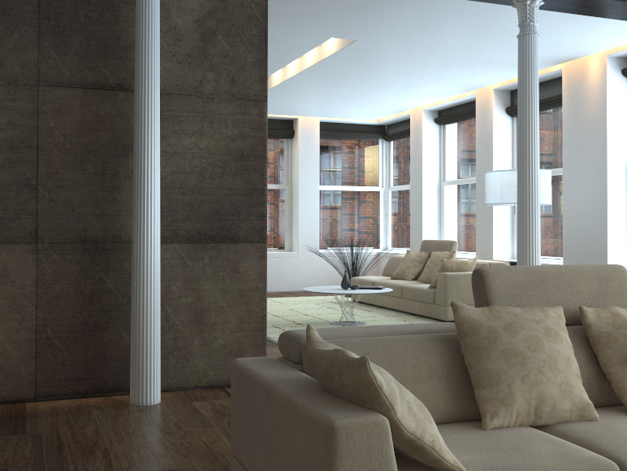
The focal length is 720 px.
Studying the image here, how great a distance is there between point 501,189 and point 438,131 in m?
4.12

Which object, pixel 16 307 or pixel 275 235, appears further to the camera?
pixel 275 235

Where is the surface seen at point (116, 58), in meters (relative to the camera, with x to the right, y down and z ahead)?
(-1.30, -1.17, 4.68)

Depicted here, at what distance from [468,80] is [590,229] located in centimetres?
245

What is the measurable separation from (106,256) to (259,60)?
1.72 metres

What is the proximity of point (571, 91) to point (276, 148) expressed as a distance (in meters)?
5.56

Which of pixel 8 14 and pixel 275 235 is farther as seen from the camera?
pixel 275 235

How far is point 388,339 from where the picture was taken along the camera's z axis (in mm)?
2759

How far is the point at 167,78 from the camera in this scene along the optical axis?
4807 millimetres

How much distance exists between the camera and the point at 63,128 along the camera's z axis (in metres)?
4.56

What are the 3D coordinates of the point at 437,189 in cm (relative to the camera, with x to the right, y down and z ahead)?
(200, -75, 1170)

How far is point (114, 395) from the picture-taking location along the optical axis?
472cm

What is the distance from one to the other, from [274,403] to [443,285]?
245 inches

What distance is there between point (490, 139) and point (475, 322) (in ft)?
24.8

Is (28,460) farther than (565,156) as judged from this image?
No

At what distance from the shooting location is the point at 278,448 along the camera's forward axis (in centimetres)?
231

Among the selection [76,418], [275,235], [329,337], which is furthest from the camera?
[275,235]

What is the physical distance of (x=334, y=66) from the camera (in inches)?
331

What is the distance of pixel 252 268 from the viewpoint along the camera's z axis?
16.6ft

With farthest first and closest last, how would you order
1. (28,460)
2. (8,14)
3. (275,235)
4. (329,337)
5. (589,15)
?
(275,235), (589,15), (8,14), (28,460), (329,337)

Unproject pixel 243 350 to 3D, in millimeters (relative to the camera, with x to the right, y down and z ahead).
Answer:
(-491, 797, 5031)

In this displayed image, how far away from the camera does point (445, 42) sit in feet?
24.2

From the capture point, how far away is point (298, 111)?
11746mm
